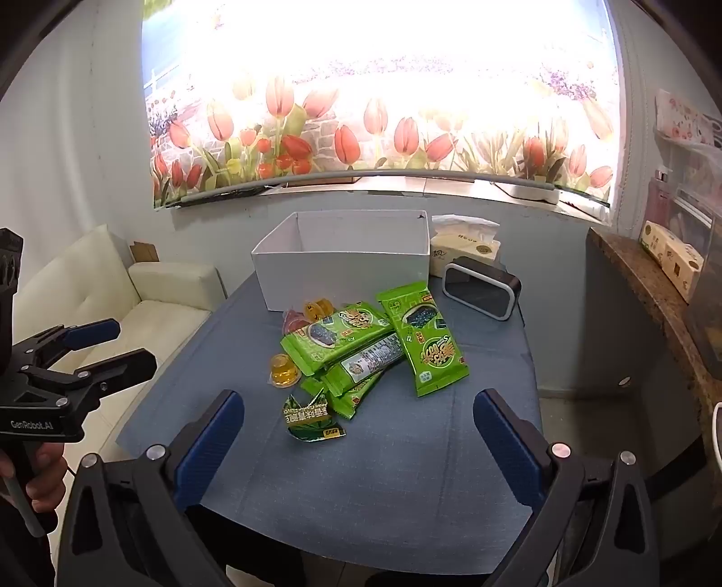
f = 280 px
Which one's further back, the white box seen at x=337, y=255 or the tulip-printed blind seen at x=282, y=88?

The more distant is the tulip-printed blind.

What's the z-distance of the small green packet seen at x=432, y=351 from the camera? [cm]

That's 34.8 cm.

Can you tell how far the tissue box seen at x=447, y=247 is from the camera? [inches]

I'd say 19.4 in.

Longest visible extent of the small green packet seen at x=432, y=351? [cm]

About 14.8 cm.

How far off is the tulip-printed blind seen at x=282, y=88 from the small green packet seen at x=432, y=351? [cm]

It's about 67.9 cm.

